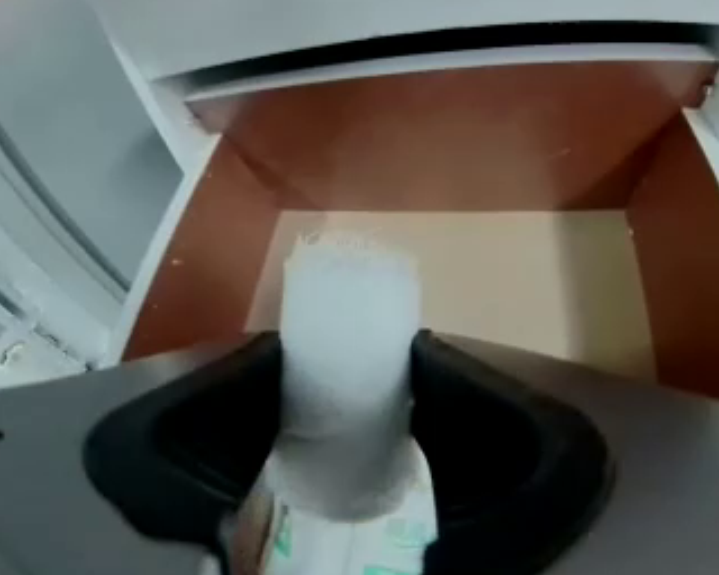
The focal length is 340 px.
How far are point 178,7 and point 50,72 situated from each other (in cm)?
27.1

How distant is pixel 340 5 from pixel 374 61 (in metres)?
0.038

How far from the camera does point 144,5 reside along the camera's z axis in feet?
0.328

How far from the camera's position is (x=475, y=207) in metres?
0.231

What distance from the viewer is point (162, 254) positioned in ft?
0.563

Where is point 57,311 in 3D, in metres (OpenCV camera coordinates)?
(-0.321, 0.049, 0.305)

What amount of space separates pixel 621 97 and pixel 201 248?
0.243m

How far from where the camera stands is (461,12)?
0.089 m

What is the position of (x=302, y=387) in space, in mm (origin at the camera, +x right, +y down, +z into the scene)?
(-16, 29, 102)

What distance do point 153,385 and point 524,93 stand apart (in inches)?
6.69

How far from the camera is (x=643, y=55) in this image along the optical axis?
0.313 ft

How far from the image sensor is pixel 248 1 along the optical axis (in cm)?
9.5

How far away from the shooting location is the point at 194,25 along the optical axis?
0.353 ft

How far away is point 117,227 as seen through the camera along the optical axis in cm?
35.6

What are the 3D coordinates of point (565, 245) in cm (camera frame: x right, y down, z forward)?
(14.2, -2.1, 22.0)

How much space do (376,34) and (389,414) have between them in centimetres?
13.0

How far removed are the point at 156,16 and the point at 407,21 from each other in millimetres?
116

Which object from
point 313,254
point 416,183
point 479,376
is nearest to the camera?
point 479,376

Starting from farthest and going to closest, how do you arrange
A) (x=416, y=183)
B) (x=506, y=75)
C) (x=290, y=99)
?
(x=416, y=183), (x=290, y=99), (x=506, y=75)

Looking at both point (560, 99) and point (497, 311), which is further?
point (497, 311)

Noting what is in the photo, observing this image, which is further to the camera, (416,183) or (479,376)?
(416,183)

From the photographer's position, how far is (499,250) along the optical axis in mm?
231

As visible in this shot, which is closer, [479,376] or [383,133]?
[479,376]
